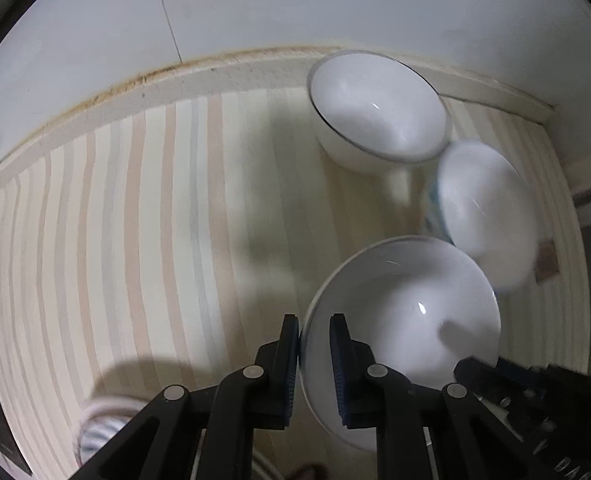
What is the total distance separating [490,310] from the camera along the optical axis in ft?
0.368

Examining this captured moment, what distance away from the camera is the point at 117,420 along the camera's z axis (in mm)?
145

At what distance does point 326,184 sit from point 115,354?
24.1 centimetres

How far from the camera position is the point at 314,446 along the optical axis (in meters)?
0.168

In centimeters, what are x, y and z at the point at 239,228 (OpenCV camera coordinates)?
(-4.4, -0.9, 20.2)

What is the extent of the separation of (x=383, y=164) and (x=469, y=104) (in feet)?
0.740

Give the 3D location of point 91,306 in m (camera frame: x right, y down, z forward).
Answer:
(-0.191, 0.059, 0.180)

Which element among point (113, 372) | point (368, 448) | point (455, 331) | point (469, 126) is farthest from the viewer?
point (469, 126)

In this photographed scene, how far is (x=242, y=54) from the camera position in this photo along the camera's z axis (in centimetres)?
19.2

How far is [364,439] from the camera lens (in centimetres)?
10.0

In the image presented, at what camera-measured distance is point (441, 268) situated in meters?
0.131

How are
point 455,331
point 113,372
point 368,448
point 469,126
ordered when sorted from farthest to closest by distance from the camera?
point 469,126 > point 113,372 > point 455,331 > point 368,448

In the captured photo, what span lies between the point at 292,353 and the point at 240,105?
8.93 inches

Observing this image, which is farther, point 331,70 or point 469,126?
point 469,126

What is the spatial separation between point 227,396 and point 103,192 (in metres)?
0.241

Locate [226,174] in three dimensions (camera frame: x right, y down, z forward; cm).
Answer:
(-5.9, -5.6, 21.1)

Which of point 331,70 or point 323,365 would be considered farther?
point 331,70

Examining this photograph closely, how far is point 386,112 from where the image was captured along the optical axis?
224mm

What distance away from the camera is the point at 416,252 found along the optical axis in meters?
0.132

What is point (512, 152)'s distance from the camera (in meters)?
0.244

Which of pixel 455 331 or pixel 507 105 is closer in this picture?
pixel 455 331

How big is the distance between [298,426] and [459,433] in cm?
17.2

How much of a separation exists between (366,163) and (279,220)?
0.080 m
